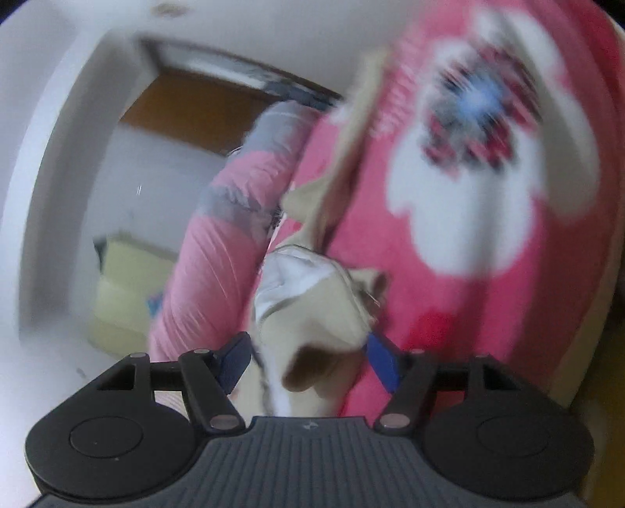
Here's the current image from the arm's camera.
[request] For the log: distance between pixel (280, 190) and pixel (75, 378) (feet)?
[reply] 7.3ft
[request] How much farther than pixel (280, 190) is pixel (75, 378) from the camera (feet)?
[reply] 2.2ft
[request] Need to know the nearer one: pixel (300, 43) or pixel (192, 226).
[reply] pixel (192, 226)
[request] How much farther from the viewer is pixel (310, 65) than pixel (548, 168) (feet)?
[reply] 4.7ft
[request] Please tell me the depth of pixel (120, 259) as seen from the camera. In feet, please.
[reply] 6.9ft
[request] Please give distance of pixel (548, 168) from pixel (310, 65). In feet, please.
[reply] 6.2ft
